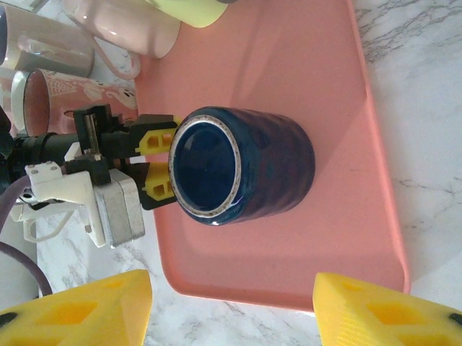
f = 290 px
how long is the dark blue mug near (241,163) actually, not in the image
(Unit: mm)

About 114 millimetres.

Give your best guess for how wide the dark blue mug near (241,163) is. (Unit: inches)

I'd estimate 2.9 inches.

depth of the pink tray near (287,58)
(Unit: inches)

The pink tray near (287,58) sits about 9.5 inches away.

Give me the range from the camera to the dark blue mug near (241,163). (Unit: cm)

Roughly 17.2 centimetres from the viewpoint.

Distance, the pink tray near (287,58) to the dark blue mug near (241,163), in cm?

The distance is about 12.3 centimetres.

